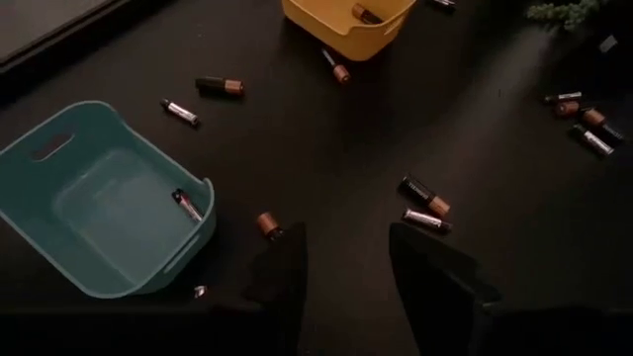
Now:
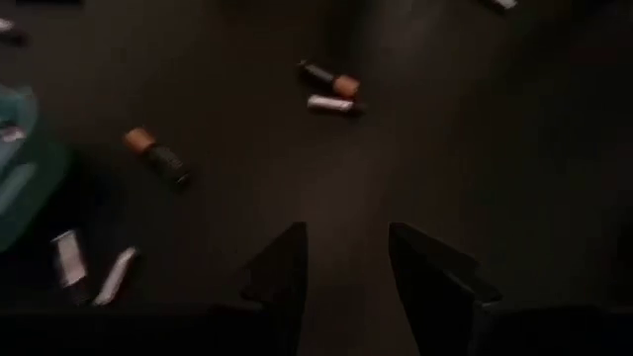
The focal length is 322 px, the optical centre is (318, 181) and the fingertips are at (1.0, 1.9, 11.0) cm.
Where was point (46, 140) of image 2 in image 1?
[211, 218]
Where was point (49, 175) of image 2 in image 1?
[201, 241]
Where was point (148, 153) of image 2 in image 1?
[271, 235]
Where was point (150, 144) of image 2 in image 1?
[274, 228]
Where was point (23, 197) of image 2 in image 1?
[185, 256]
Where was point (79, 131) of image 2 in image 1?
[224, 204]
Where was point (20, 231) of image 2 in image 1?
[171, 279]
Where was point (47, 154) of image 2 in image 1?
[207, 227]
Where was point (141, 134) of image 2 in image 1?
[268, 219]
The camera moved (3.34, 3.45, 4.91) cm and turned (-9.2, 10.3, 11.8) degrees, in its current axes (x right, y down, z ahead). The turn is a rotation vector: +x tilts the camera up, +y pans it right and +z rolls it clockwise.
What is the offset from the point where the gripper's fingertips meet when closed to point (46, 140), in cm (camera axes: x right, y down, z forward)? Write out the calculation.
In image 1: (211, 218)
Lens distortion: small
Corrected for the turn = (211, 218) rotated by (9.2, -10.3, -11.8) degrees = (149, 196)
Shift in x = 149 - 46 = 103 px
Pixels from centre = 149 - 318 = -169 px
Depth = (focal length * move right - pixels from centre * move ahead) / shift = (322 * 3.34 - (-169) * 4.91) / 103 = (1075.48 - (-829.79)) / 103 = 1905.27 / 103 = 18.5 cm
Right of the camera ~ -15.9 cm
Down from the camera ~ -2.3 cm
From the fingertips = (right, down, depth) - fingertips = (-15.9, -2.3, 18.5) - (1.0, 1.9, 11.0) = (-16.9, -4.2, 7.5) cm
Would the fingertips close on that exact spot? no
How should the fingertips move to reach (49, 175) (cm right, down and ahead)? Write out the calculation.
In image 1: (201, 241)
Lens distortion: small
Corrected for the turn = (201, 241) rotated by (9.2, -10.3, -11.8) degrees = (145, 222)
Shift in x = 145 - 49 = 96 px
Pixels from centre = 145 - 318 = -173 px
Depth = (focal length * move right - pixels from centre * move ahead) / shift = (322 * 3.34 - (-173) * 4.91) / 96 = (1075.48 - (-849.43)) / 96 = 1924.91 / 96 = 20.1 cm
Right of the camera ~ -17.0 cm
Down from the camera ~ -0.3 cm
From the fingertips = (right, down, depth) - fingertips = (-17.0, -0.3, 20.1) - (1.0, 1.9, 11.0) = (-18.0, -2.2, 9.1) cm
Would the fingertips close on that exact spot? no
